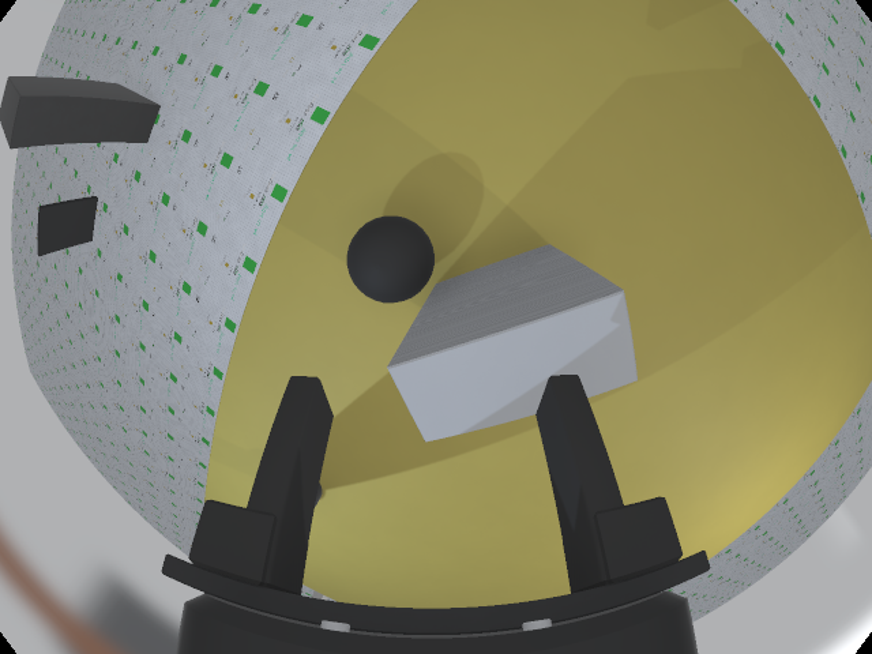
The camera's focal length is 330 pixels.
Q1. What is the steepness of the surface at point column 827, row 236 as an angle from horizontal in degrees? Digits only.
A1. 0

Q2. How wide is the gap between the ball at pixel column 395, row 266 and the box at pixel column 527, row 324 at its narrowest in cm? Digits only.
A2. 0.7

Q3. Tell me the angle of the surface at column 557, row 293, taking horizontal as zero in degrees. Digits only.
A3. 90

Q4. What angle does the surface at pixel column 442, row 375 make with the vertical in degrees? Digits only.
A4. 90

